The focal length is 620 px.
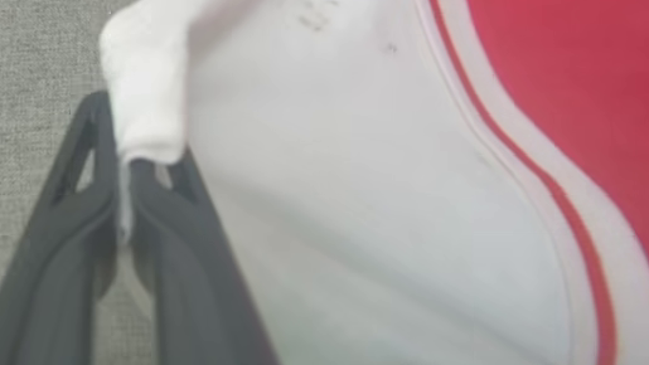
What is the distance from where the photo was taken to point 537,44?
0.637 ft

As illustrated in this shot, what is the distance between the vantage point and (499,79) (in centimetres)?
18.6

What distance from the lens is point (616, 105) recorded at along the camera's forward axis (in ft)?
0.63

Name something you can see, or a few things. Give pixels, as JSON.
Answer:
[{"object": "white sleeve", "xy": [340, 185]}]

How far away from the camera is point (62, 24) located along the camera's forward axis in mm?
185

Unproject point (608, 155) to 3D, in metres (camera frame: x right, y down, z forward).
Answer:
(0.071, -0.008, 0.184)

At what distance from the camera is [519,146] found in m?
0.18

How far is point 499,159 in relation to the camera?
174 mm

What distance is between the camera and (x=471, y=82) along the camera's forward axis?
18.2cm

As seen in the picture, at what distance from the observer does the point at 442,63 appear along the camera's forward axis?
0.597 feet

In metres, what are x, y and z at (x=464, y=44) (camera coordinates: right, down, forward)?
(0.039, -0.039, 0.187)
